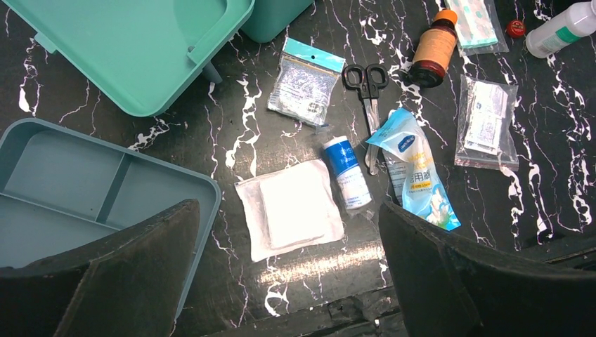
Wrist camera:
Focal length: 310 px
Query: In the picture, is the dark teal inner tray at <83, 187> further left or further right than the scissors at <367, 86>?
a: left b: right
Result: a
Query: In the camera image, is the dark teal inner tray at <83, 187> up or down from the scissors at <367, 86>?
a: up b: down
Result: b
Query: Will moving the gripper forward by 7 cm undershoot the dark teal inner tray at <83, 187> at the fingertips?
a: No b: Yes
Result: b
